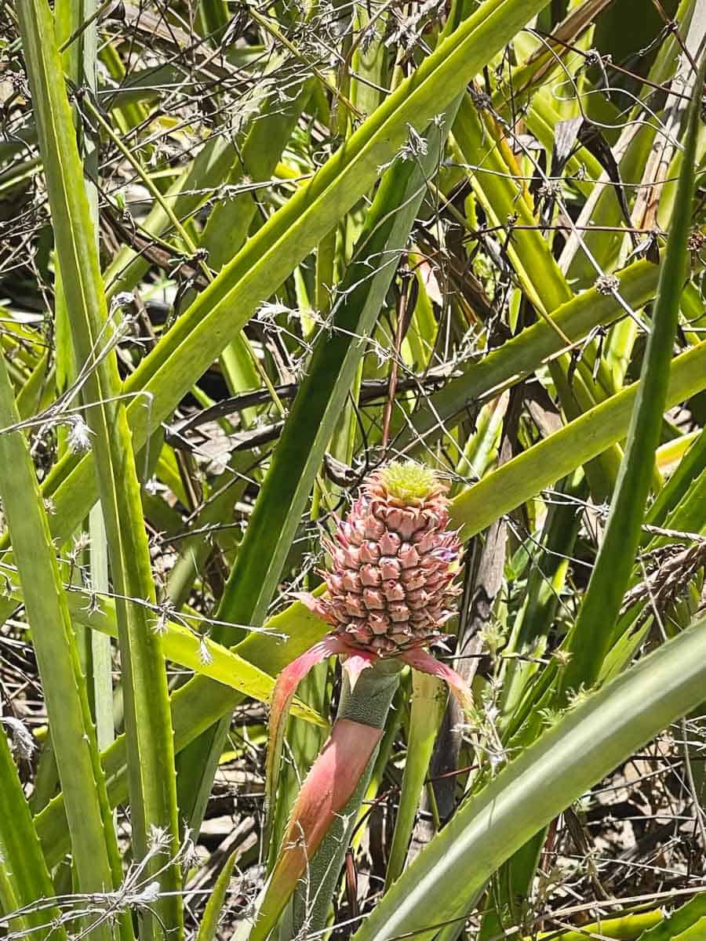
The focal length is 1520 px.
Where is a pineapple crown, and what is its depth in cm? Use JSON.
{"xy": [409, 481], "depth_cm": 81.5}
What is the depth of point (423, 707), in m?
0.876
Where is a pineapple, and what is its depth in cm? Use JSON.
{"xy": [391, 564], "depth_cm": 81.0}
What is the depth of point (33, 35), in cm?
75.0
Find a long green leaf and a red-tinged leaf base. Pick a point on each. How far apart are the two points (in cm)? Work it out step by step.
Long green leaf: at (110, 474), depth ~ 80.4 cm
Red-tinged leaf base: at (317, 811), depth ~ 80.6 cm
Difference in the image plane ~ 20.9 cm
Depth difference = 80.6 - 80.4 = 0.2 cm
Distance = sqrt(difference in the image plane**2 + depth difference**2) = sqrt(20.9**2 + 0.2**2) = 20.9 cm
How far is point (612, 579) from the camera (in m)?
0.772
